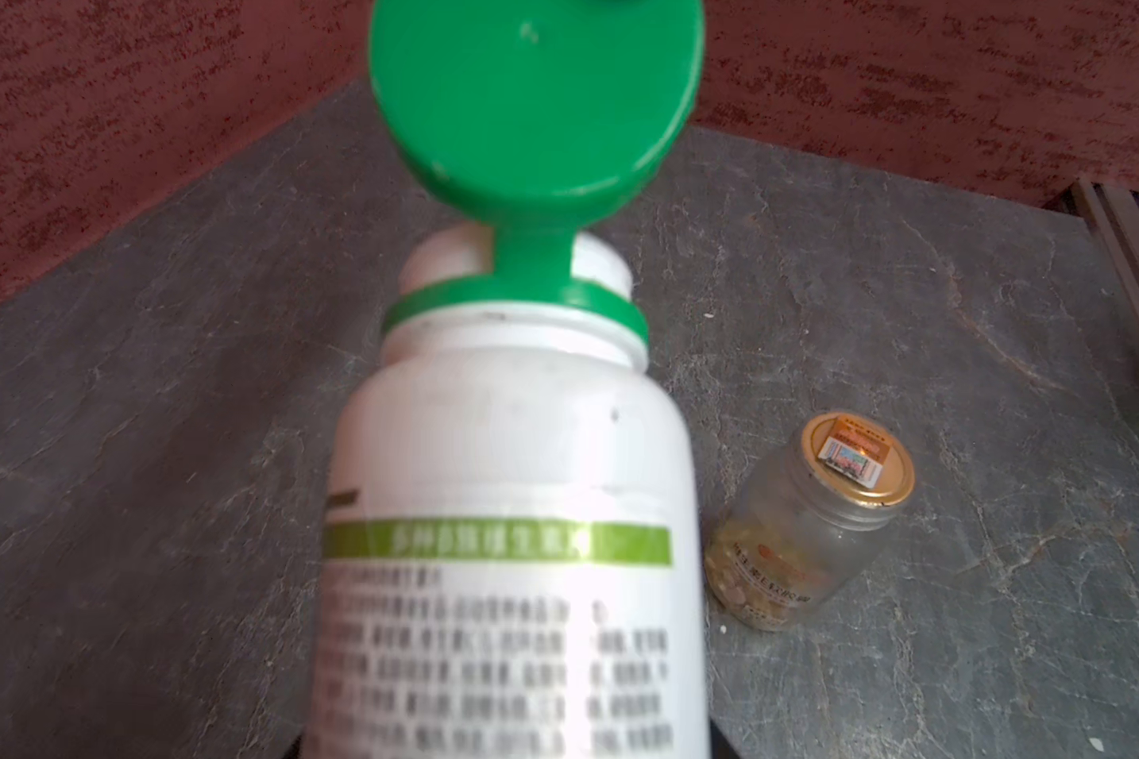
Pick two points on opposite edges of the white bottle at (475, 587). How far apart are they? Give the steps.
Physical size ≈ 4.5 cm
Edge pixels: (321, 587), (700, 587)
Size in the image = 700 - 321 = 379 px
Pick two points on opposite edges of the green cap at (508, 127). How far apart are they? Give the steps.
Physical size ≈ 3.2 cm
Edge pixels: (386, 122), (676, 134)
Size in the image = √((676 - 386)² + (134 - 122)²) = 290 px
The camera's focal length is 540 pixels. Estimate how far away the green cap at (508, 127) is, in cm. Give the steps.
Depth = focal length · physical size / size in the image = 540 · 3.2 / 290 = 6.0 cm
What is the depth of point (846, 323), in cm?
37.3
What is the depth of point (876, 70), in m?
0.515
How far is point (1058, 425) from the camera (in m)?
0.321
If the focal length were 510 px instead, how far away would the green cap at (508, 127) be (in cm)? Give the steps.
Depth = focal length · physical size / size in the image = 510 · 3.2 / 290 = 5.6 cm
